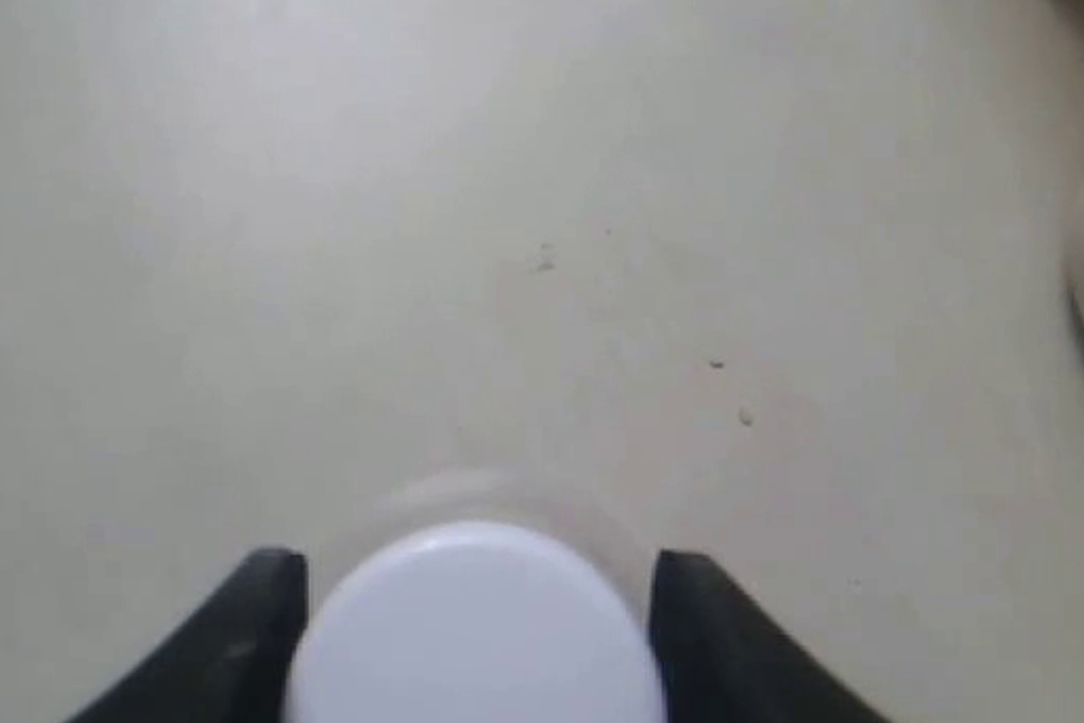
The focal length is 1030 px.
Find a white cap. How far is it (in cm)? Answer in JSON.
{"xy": [475, 711], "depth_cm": 9.9}
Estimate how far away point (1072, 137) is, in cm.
27.2
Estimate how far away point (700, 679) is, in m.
0.09
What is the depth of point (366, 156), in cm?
27.6
